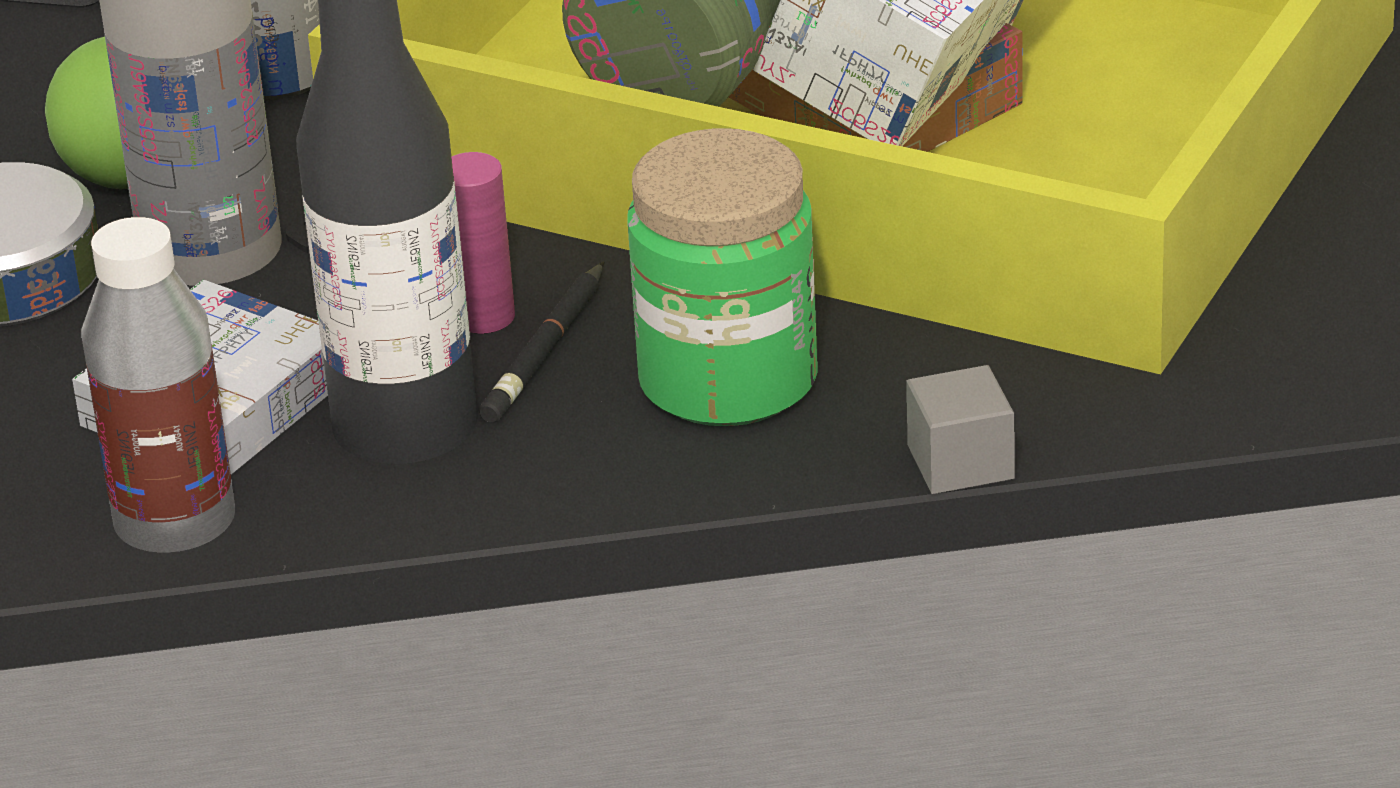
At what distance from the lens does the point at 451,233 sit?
5.189 feet

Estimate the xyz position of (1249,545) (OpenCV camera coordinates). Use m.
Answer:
(0.371, 0.102, 2.706)

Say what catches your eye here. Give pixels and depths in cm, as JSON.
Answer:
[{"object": "cylinder", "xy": [483, 241], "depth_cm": 166.9}, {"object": "block", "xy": [960, 429], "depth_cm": 157.3}]

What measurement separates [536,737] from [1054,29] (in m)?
0.85

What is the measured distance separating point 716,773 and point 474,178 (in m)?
0.95

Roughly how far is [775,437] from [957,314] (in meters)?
0.11

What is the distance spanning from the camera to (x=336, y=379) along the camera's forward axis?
161.3 centimetres

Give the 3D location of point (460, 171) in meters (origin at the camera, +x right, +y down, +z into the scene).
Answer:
(-0.099, -0.092, 1.661)

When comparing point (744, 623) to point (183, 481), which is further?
point (744, 623)

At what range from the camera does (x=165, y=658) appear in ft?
8.74

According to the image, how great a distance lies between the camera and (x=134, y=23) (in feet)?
5.46

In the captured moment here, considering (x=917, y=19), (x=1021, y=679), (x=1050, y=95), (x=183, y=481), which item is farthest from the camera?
(x=1021, y=679)

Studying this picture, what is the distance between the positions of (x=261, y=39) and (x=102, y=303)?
1.089 ft

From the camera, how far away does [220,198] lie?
171.4cm

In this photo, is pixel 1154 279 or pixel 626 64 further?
pixel 626 64

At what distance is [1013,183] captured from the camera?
163.3 cm

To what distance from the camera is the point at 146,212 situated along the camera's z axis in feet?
5.66

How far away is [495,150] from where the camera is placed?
5.730 feet
